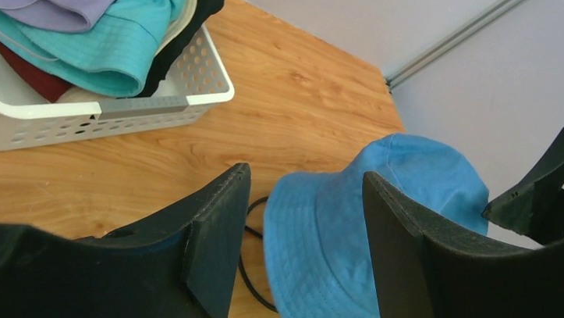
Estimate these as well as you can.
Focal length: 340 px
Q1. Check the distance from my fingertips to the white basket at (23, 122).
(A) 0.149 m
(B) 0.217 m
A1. B

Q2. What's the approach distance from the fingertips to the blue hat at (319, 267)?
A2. 0.008 m

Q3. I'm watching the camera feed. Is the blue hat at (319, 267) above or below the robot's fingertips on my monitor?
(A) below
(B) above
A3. A

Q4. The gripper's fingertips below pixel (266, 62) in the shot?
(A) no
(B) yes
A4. B

